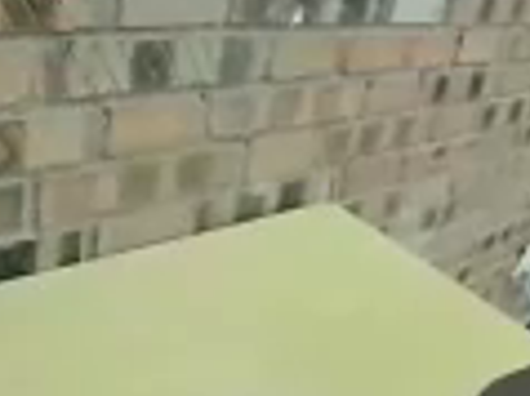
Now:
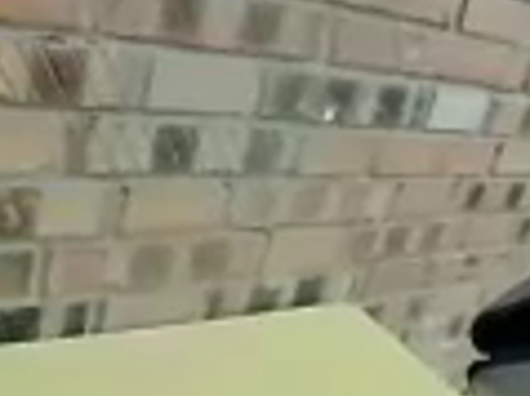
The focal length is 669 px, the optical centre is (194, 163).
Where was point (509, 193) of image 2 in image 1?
[472, 82]
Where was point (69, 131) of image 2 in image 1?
[46, 57]
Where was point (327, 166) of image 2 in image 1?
[299, 69]
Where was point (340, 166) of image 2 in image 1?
[312, 68]
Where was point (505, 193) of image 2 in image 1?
[467, 83]
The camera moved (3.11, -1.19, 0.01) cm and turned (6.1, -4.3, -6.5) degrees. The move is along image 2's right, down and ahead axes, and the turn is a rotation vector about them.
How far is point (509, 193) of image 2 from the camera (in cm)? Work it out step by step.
Match in image 1: (472, 82)
Lens distortion: too large to triangulate
Estimated depth ≈ 93.6 cm
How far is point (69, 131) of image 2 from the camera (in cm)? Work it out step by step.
Match in image 1: (46, 57)
Lens distortion: small
With the camera's turn undone = (46, 57) rotated by (-6.1, 4.3, 6.5) degrees = (108, 117)
Parallax in x = 108 - 69 = 39 px
Pixels from centre = 108 - 194 = -86 px
Depth = (focal length × move right - pixels from centre × move ahead) / parallax = (669 × 3.11 - (-86) × 0.01) / 39 = (2080.59 - (-0.86)) / 39 = 2081.45 / 39 = 53.4 cm
